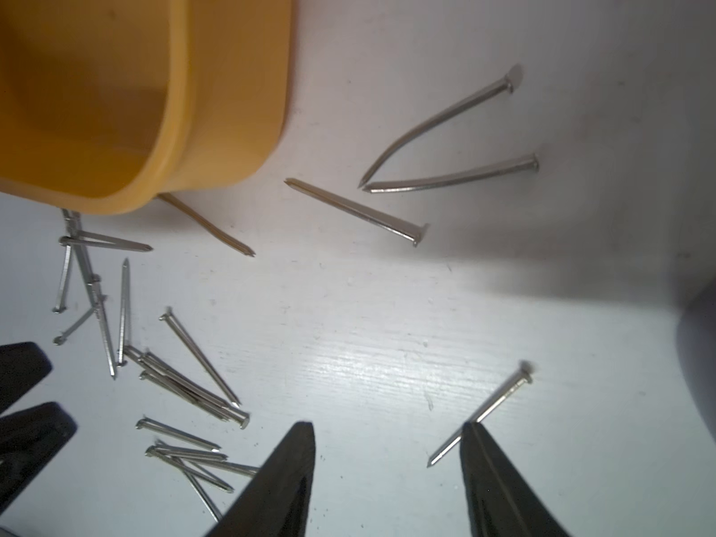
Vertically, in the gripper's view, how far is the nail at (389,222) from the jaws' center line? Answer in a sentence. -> Moving 4.0 cm up aligns it.
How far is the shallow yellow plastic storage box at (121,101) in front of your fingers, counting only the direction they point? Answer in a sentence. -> I'd say 13.1 cm.
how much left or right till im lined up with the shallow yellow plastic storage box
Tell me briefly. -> Roughly 15.5 cm to the left.
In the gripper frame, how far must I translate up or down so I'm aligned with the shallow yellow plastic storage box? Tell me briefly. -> Approximately 8.9 cm up.
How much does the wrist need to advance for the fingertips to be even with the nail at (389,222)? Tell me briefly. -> Something like 7.5 cm.
